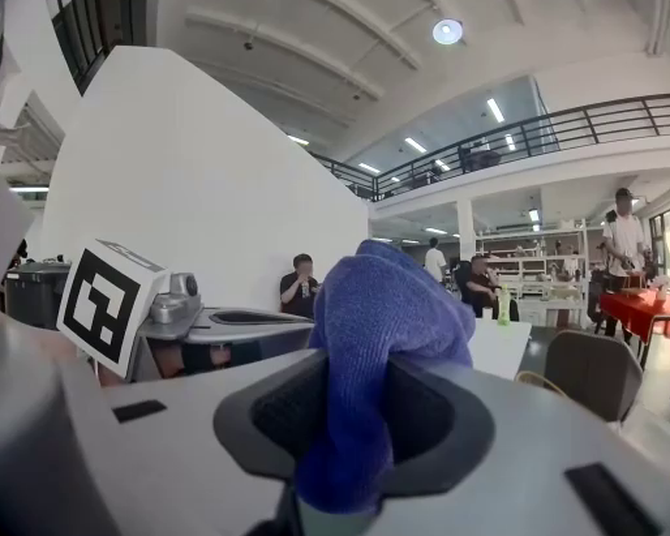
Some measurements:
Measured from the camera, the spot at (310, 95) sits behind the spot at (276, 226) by 2.71 m.
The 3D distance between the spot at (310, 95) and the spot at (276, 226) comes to 5.53 m.
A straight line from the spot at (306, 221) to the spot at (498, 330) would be 2.14 m long.
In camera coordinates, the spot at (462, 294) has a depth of 2.49 m.
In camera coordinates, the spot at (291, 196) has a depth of 2.21 m.
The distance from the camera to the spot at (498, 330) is 0.77 m.
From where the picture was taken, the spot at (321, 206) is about 2.46 m away.
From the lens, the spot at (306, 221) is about 2.34 m away.
